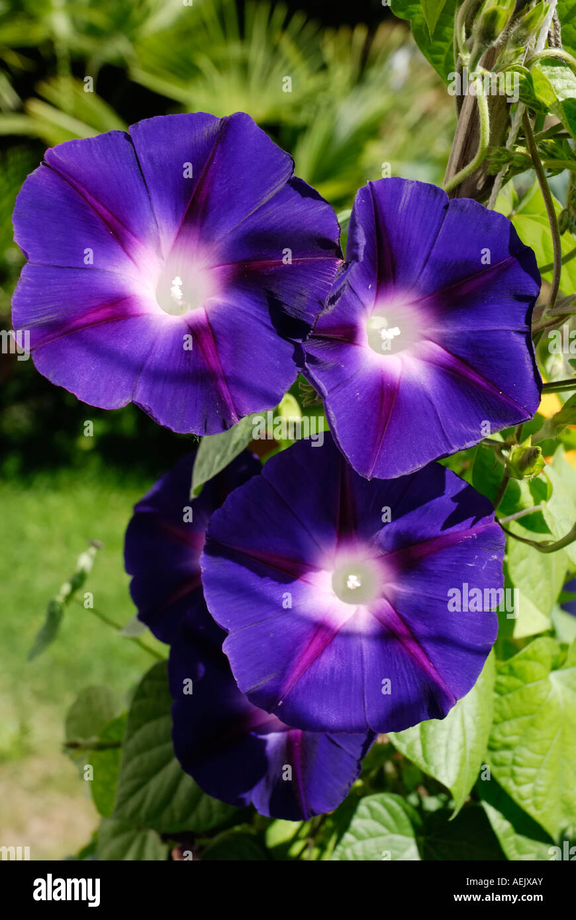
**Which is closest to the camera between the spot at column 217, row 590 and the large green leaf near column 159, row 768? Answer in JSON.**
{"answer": "spot at column 217, row 590"}

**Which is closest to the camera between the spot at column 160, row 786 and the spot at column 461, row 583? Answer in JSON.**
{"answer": "spot at column 461, row 583"}

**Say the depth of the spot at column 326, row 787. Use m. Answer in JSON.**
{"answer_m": 0.330}

